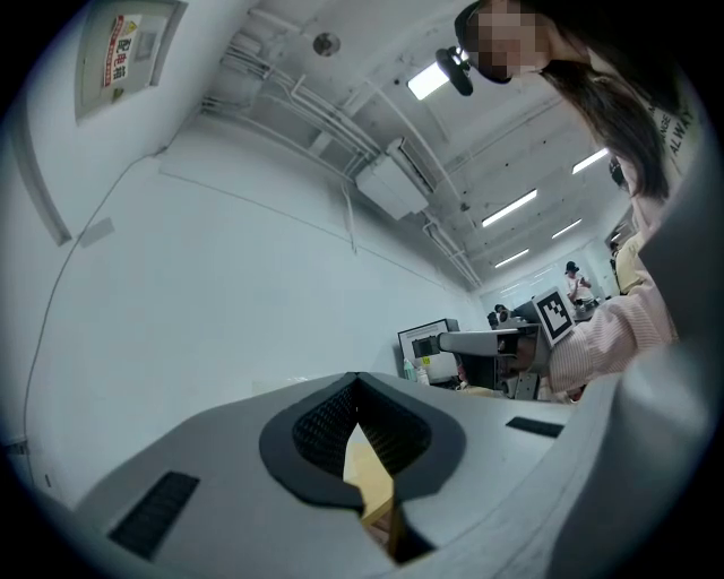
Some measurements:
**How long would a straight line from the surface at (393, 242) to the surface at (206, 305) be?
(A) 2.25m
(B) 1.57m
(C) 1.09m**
A

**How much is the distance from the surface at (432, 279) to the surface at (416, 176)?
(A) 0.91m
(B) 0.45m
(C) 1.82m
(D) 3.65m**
C

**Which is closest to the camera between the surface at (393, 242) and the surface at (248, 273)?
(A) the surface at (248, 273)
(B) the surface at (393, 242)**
A

